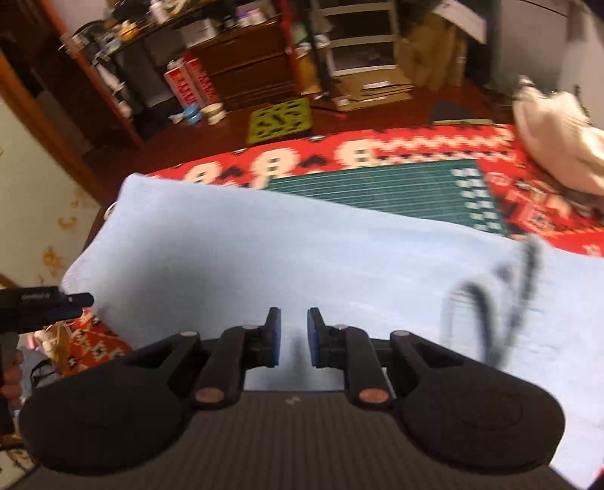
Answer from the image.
dist the red patterned tablecloth at (362, 151) to the light blue garment at (302, 256), in m?
around 0.206 meters
Can you tell how far the light blue garment at (302, 256) is from the camera, in m?
around 0.291 meters
How far is the green cutting mat at (378, 185) from where the picture was taken, in m?
around 0.349 meters
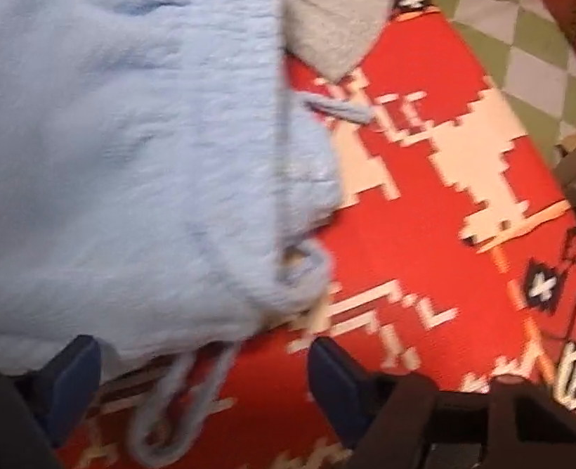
dist the surface at (357, 250) to the surface at (423, 343), in m?
around 0.058 meters
Can you tell how far the surface at (301, 0) is from the camera, in m?
around 0.306 meters
How far is the surface at (423, 343) from where the picture was taken, in m?
around 0.248 meters
